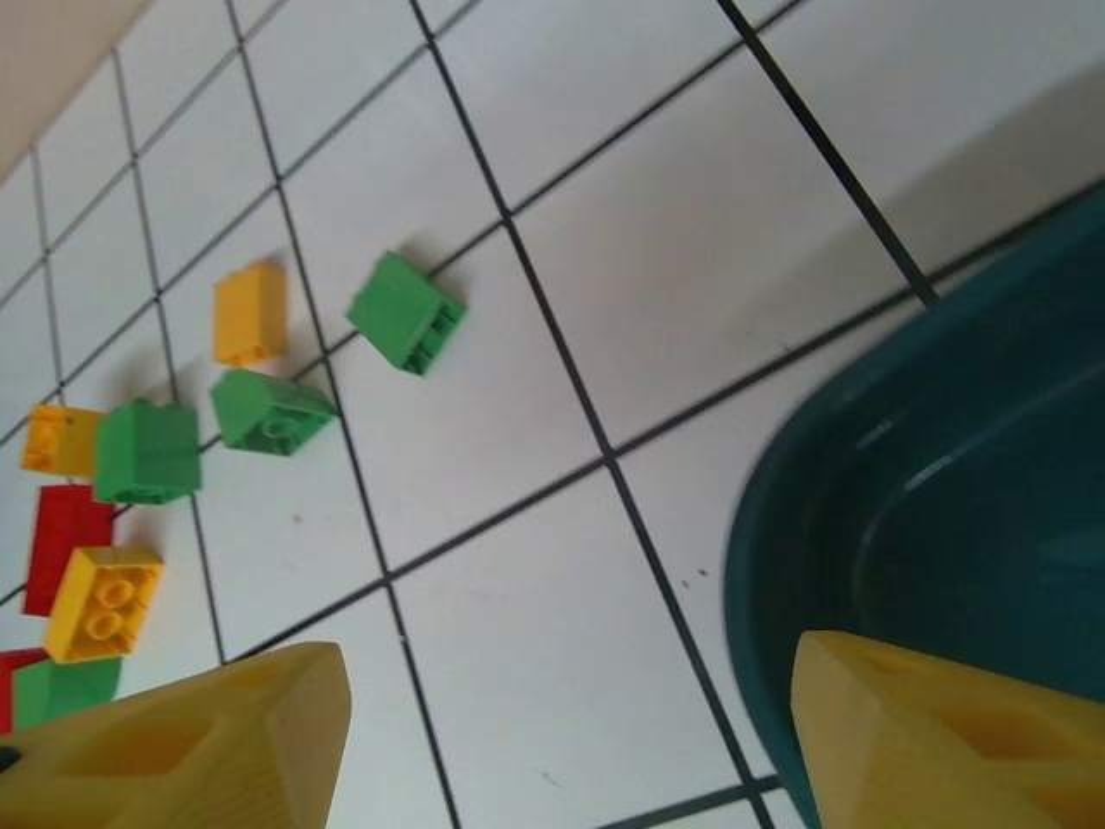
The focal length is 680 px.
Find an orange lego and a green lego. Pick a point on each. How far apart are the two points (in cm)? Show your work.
Orange lego: at (109, 582), depth ≈ 30.6 cm
Green lego: at (401, 311), depth ≈ 25.0 cm
Difference in the image plane ≈ 18.4 cm
Depth difference = 30.6 - 25.0 = 5.6 cm
Total distance = √(difference in the image plane² + depth difference²) = √(18.4² + 5.6²) = 19.2 cm
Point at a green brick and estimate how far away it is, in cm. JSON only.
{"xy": [147, 444], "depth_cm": 30.1}
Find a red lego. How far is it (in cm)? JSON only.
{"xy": [71, 522], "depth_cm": 33.8}
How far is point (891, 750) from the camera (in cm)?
6.6
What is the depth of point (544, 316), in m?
0.237
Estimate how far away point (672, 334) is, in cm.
21.3
